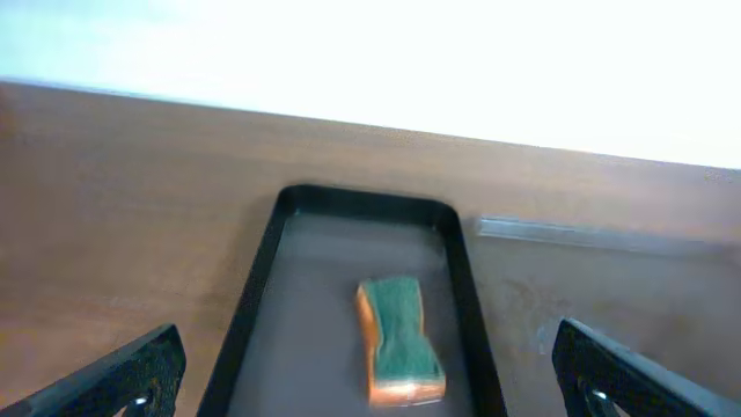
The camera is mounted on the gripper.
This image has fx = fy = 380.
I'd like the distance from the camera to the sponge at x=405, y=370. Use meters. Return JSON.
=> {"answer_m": 0.258}
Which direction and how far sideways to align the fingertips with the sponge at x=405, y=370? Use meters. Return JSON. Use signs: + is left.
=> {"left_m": -0.024}
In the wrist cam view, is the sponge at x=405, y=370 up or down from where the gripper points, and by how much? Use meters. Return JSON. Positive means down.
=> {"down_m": 0.141}
